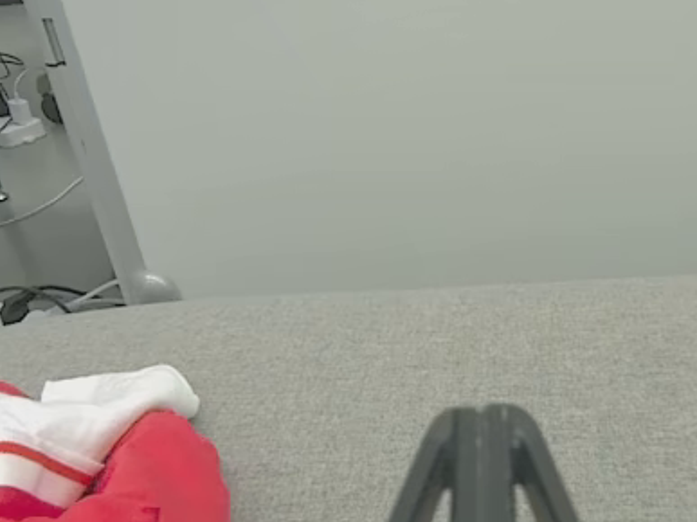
Input: Between point (631, 119) and point (317, 252), what's closest to the camera?
Output: point (631, 119)
Input: how far apart point (631, 119) and point (244, 377)
I need it in inches.
Output: approx. 15.0 in
Input: I'd like to know the distance between point (303, 173) and point (431, 159). I need it in inches.
Output: approx. 4.0 in
Input: Could you estimate how far point (125, 69) is from the camera (inches)?
Output: approx. 27.5 in
